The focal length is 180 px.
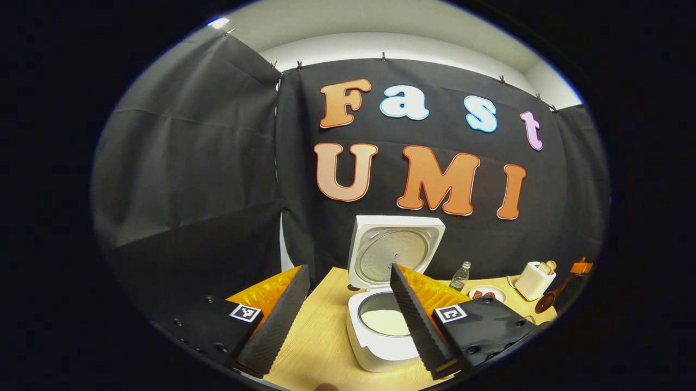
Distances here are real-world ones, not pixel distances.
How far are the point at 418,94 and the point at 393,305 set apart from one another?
0.98 m

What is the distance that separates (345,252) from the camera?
0.88 meters

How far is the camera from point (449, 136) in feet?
2.08

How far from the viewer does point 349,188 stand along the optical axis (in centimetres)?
82.0

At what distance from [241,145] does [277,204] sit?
0.43 meters

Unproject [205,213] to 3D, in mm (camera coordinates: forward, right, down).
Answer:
(468, -513, 65)

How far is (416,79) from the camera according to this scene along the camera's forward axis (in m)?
0.64

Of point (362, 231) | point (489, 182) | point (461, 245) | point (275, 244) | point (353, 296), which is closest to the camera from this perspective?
point (362, 231)

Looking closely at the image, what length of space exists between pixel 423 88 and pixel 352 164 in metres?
0.59

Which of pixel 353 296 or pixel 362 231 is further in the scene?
pixel 353 296

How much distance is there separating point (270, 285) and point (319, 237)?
897 mm

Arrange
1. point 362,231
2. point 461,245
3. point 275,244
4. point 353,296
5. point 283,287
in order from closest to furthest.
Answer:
point 283,287
point 362,231
point 353,296
point 461,245
point 275,244

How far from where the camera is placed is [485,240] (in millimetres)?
618

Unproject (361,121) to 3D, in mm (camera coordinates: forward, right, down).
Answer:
(759, 63, -413)

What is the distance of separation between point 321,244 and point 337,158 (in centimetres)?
56.3

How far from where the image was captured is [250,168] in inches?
28.06

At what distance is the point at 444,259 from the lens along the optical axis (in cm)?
69.4

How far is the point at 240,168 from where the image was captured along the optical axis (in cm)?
64.6

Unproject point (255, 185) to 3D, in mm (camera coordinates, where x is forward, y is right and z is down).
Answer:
(752, -445, -64)

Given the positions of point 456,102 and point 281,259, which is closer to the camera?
point 456,102

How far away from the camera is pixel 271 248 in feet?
2.80

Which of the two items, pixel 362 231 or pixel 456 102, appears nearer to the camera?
pixel 362 231

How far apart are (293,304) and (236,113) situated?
2.801ft
